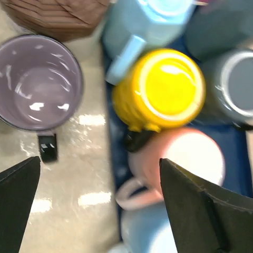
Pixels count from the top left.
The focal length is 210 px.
Relative to the gripper, the blue tray at (236, 148) is on the right.
In the pointing direction, the distance still to close between the jaws and the blue tray at (236, 148) is 4 inches.
